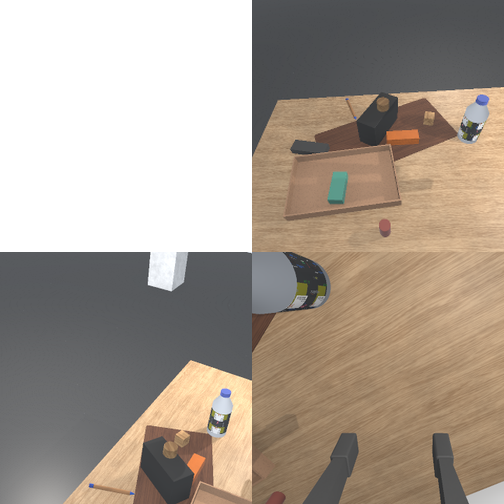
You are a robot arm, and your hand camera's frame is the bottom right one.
the bottle side-to-side offset from the jaws = 109 mm left
hand-cam up/down offset from the gripper axis to the bottle = 78 mm up
the bottle depth along approach from the gripper tips = 91 mm
